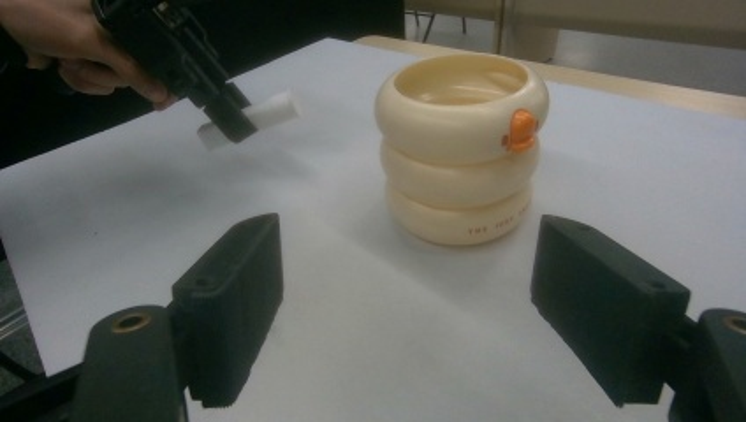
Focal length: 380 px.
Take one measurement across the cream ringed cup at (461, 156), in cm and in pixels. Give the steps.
Physical size ≈ 12.9 cm
Endpoints: (461, 55), (461, 245)
Size in the image = 245 - 55 = 190 px
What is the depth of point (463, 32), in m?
2.582
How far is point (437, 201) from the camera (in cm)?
23.3
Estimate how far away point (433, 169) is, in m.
0.221
